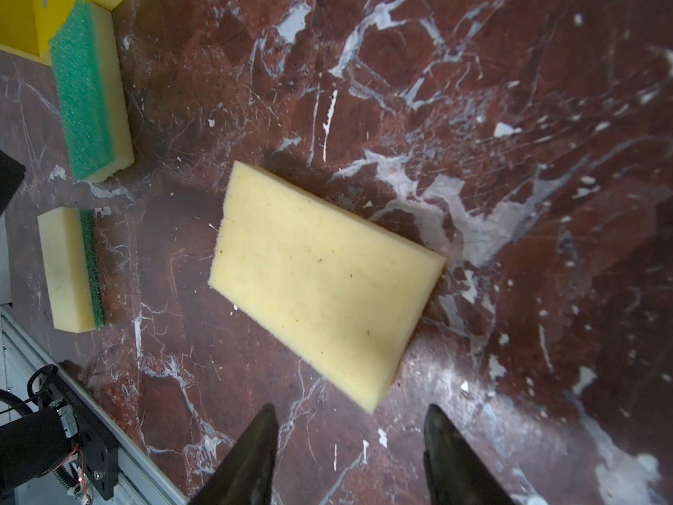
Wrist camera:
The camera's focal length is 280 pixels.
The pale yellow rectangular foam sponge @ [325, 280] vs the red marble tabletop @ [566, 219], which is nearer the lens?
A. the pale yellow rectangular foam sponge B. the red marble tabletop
B

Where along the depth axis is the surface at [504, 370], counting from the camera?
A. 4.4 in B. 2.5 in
A

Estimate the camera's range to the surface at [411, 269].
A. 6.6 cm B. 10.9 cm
B

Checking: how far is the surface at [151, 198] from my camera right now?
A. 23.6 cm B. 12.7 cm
A

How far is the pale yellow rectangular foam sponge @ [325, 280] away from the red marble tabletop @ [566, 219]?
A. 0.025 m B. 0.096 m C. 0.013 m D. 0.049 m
B

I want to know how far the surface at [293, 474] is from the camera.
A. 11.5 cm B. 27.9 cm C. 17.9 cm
C

